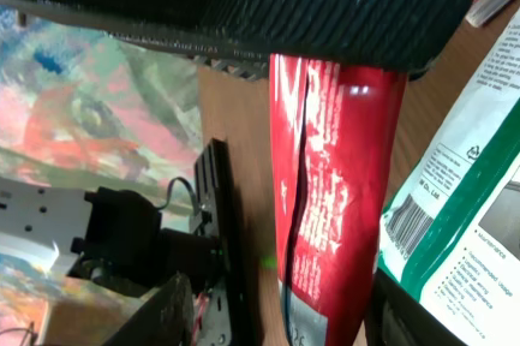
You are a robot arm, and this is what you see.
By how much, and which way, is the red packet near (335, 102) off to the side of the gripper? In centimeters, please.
It comes to 1.2 centimeters to the right.

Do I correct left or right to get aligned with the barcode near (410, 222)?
It's right for the barcode near (410, 222).

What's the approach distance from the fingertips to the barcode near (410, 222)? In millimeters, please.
Something like 126 millimeters.

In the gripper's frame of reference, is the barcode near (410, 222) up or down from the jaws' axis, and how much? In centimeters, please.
Go 5.9 centimeters down.

